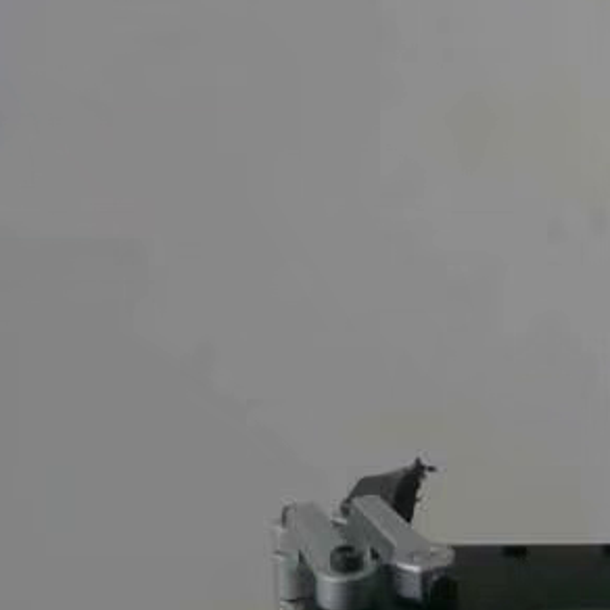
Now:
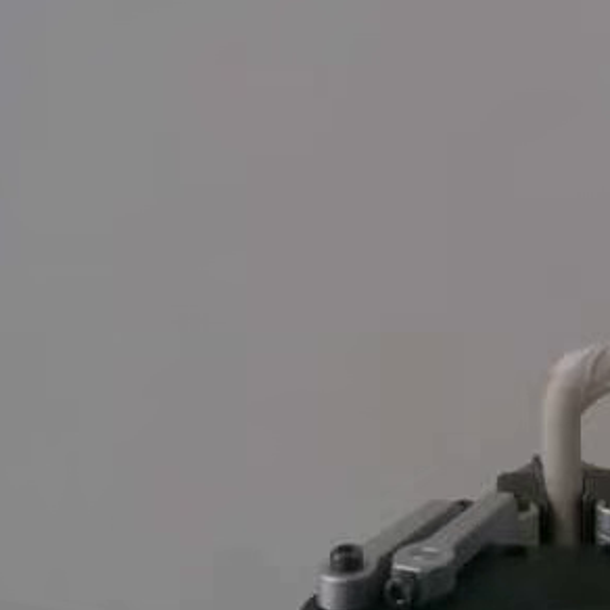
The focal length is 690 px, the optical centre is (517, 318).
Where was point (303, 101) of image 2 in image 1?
[5, 170]
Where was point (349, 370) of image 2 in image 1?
[15, 446]
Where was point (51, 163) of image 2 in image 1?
out of view
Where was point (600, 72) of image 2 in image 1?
[306, 176]
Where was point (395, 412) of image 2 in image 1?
[60, 495]
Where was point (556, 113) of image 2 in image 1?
[260, 210]
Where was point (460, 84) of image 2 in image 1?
[167, 172]
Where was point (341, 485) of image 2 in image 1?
out of view
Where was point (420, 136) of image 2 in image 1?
[121, 217]
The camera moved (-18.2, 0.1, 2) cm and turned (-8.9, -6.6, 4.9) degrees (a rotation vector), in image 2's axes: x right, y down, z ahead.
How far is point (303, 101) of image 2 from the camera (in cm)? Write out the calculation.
Same point in image 1: (5, 170)
Lens distortion: too large to triangulate
Depth ≈ 52.7 cm
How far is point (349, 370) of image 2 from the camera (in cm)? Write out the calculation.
Same point in image 1: (15, 446)
Lens distortion: too large to triangulate
Depth ≈ 55.7 cm
